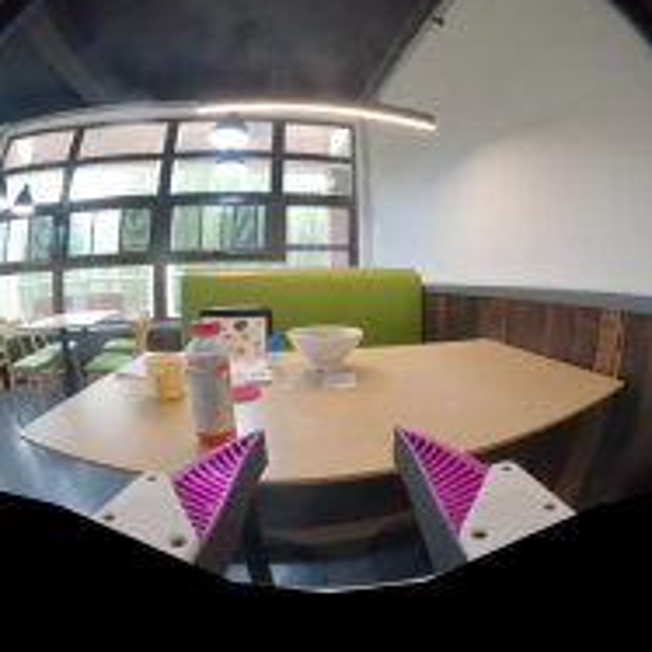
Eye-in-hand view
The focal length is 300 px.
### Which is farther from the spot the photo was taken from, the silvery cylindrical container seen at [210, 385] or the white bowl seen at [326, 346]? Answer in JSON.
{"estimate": "white bowl"}

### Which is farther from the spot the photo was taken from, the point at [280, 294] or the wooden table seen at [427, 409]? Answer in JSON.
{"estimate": "point at [280, 294]"}

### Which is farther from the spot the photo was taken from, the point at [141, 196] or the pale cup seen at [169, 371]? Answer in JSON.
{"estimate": "point at [141, 196]"}

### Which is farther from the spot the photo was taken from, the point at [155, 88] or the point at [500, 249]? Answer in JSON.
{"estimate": "point at [155, 88]"}

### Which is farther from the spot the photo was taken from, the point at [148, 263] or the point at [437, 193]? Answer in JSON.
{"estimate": "point at [148, 263]"}

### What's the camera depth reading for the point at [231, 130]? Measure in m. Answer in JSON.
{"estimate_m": 1.68}

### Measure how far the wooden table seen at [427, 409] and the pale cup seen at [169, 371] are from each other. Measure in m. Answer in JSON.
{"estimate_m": 0.52}

